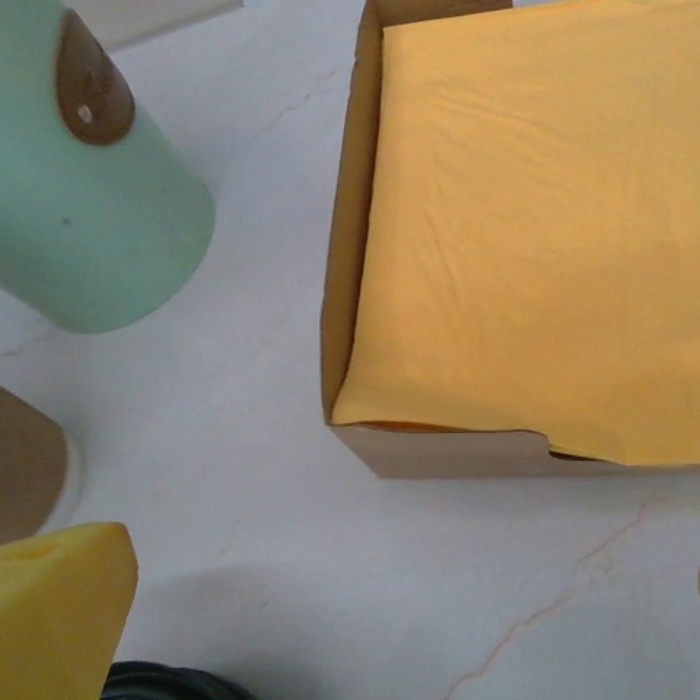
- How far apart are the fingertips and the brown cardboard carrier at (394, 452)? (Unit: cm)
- 8.5 centimeters
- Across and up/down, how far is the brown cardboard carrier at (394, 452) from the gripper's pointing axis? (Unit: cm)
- left: 0.7 centimeters, then down: 3.7 centimeters
